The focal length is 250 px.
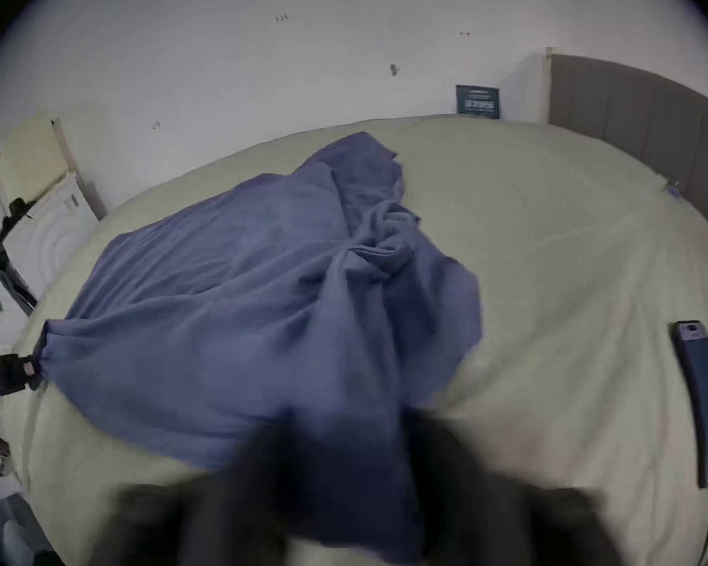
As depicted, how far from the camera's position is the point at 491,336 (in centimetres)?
13.0

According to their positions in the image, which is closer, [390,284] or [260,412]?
[260,412]

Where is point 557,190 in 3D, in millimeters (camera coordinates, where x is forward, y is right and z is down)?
(237, 257, -125)

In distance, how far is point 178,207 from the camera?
1.373ft

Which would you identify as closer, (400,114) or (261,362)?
(261,362)

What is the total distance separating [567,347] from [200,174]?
907 millimetres

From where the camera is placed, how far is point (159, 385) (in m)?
0.177

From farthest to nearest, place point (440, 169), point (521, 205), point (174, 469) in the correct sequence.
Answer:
point (440, 169) > point (521, 205) > point (174, 469)

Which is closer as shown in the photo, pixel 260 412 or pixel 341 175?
pixel 260 412

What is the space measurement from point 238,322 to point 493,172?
352mm

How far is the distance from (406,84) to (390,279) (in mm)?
865

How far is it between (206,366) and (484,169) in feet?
1.305

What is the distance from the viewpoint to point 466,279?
7.87 inches

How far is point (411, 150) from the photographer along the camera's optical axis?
1.259 ft

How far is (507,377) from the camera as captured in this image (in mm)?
111

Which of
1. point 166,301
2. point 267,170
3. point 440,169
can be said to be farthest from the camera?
point 267,170

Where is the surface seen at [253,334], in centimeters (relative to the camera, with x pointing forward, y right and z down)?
(20.2, -8.6, 4.3)

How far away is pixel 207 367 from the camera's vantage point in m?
0.186

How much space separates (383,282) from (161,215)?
1.690 ft

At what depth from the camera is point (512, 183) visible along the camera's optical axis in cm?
25.7

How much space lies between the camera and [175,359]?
7.67 inches

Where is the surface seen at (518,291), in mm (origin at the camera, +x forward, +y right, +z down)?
(147, 112, 4)

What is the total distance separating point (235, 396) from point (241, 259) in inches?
6.47
